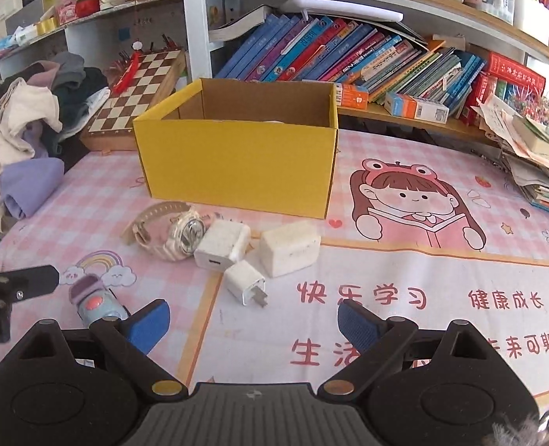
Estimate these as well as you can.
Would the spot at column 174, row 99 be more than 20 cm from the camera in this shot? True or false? True
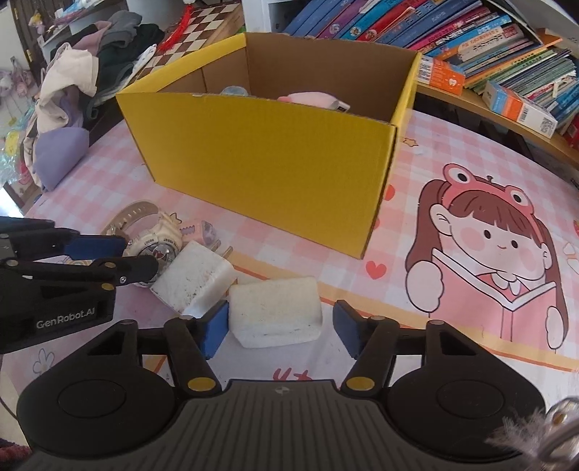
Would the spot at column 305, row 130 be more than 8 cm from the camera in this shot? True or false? True
